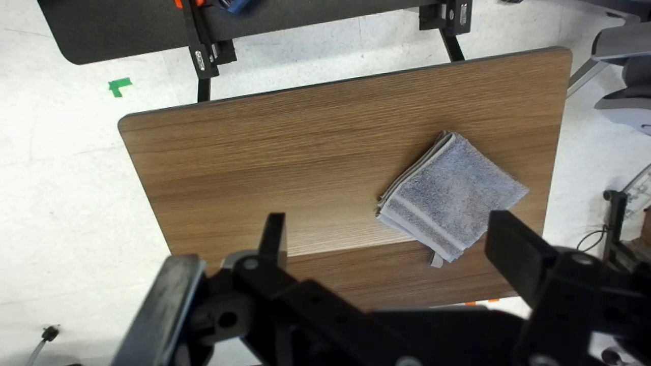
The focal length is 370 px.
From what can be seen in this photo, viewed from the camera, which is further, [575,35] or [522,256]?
[575,35]

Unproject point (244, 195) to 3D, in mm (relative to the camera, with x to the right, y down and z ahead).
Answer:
(-132, 18, 597)

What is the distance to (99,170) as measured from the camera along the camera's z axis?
137.5 centimetres

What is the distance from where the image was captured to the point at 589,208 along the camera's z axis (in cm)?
150.3

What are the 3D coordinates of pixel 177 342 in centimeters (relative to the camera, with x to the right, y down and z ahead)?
(-3.4, 3.5, 8.3)

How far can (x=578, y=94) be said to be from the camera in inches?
51.66

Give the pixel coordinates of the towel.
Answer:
(453, 193)

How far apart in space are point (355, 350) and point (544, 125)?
2.006ft

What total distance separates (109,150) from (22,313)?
99.6cm

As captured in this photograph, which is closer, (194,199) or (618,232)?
(194,199)

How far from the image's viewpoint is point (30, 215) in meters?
1.454

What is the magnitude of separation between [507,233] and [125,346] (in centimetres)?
13.1

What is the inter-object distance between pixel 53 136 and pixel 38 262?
0.603m

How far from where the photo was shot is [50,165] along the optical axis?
53.51 inches

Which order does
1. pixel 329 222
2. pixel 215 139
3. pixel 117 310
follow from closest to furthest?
pixel 215 139
pixel 329 222
pixel 117 310

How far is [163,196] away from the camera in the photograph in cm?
59.2

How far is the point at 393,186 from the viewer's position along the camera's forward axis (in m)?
0.593

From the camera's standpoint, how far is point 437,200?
59.7cm
